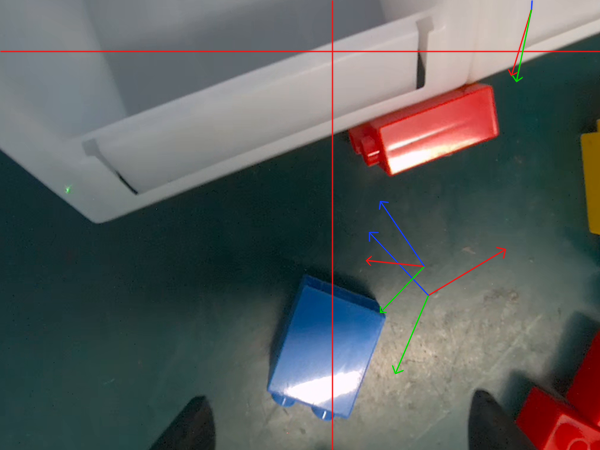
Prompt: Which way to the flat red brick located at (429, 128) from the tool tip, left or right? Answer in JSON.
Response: {"answer": "right"}

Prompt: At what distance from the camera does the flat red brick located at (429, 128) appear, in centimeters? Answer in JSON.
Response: {"answer_cm": 12.3}

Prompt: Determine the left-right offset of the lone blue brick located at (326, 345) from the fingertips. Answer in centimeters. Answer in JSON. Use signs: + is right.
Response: {"right_cm": -0.3}

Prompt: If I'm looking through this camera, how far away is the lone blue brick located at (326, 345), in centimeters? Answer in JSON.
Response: {"answer_cm": 14.1}

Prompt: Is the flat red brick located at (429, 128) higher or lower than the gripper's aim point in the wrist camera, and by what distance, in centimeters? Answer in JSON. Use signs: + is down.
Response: {"down_cm": -4.4}

